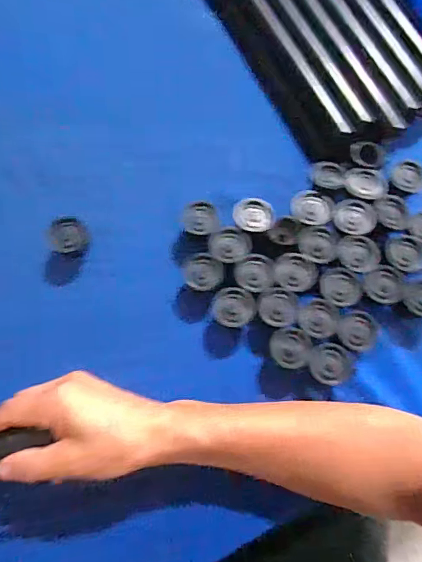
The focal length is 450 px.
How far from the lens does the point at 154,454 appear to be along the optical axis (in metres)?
0.338

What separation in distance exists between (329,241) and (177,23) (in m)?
0.323

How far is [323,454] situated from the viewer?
34.1cm

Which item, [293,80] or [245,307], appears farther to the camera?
[293,80]

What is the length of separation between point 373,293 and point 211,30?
13.73 inches

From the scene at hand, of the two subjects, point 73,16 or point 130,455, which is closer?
point 130,455

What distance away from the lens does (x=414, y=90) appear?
43.8cm

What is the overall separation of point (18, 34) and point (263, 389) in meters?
0.476

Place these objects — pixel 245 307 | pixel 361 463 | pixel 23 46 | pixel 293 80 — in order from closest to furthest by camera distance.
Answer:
pixel 361 463, pixel 245 307, pixel 293 80, pixel 23 46

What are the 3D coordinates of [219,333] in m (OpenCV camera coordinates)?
(0.008, 0.050, 0.424)

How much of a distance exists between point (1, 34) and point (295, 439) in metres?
0.526

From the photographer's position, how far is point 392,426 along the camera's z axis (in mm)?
347

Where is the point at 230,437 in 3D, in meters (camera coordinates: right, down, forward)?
(0.015, 0.120, 0.346)

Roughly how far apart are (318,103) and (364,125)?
0.052 meters

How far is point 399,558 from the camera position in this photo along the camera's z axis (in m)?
0.492

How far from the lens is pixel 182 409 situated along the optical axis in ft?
1.160

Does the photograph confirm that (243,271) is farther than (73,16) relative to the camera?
No

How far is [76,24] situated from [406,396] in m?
0.541

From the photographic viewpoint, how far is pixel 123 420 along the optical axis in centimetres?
33.7

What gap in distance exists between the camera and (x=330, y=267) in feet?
1.339

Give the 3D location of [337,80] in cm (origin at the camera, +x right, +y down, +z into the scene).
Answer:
(12.7, -20.2, 44.0)

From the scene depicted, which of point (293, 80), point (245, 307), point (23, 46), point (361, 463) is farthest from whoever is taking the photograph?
point (23, 46)

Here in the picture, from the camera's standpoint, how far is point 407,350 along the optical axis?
417 mm
